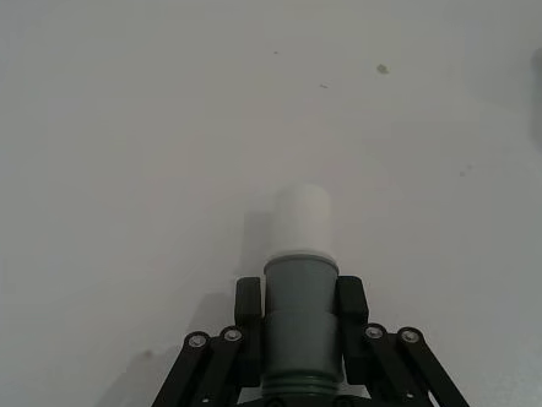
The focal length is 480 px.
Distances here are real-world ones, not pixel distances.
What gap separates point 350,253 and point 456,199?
0.05m

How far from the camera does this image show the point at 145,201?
208mm

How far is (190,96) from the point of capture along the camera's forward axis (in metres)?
0.24

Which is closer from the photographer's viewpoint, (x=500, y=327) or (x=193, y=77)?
(x=500, y=327)

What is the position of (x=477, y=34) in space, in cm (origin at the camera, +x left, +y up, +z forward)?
(-10.9, 8.9, 25.7)

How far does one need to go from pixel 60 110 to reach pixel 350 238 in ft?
0.50

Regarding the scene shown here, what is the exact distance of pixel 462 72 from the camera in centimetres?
24.1

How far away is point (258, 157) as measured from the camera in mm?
222

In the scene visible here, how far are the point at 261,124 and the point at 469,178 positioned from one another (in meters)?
0.10

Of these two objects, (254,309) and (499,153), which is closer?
(254,309)

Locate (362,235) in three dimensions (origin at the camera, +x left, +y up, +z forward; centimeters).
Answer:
(-3.6, -1.3, 18.7)

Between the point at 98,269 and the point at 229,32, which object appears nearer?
the point at 98,269

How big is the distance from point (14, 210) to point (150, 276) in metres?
0.07

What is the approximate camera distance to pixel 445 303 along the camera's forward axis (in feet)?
0.57

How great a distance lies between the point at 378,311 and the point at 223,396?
0.07 meters

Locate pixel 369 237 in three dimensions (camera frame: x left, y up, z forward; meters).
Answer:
(-0.038, -0.013, 0.187)

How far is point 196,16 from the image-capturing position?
27.2cm

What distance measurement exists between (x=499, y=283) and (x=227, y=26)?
0.620 ft

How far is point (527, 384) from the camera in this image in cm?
16.1

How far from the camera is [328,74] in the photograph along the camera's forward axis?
0.24 meters

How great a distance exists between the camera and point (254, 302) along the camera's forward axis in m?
0.16
